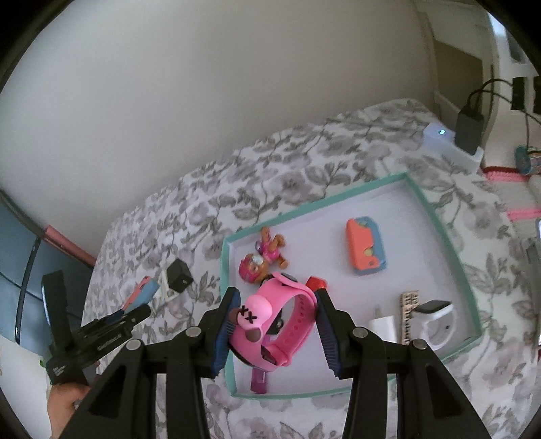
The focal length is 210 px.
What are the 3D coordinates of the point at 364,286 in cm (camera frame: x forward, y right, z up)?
(22.2, 10.5, -5.6)

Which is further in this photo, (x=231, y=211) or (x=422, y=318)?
(x=231, y=211)

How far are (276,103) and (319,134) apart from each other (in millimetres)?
150

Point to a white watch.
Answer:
(436, 317)

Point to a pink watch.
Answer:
[271, 324]

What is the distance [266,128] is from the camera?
490 mm

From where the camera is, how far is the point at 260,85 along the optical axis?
1.292 feet

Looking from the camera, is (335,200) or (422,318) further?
(335,200)

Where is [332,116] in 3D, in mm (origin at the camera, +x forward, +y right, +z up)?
(410, 135, 282)

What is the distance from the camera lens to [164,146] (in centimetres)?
52.5

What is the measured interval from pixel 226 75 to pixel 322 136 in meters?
0.27

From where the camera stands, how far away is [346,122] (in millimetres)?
380

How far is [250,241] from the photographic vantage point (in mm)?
325

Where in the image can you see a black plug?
(468, 128)

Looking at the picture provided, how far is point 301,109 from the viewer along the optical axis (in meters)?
0.44

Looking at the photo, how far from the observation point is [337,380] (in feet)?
0.59

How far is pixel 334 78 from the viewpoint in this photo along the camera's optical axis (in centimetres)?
36.5

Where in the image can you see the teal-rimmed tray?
[225, 283]

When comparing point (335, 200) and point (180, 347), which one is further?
point (335, 200)

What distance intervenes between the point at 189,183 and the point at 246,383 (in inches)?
20.02

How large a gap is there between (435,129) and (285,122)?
0.36 metres
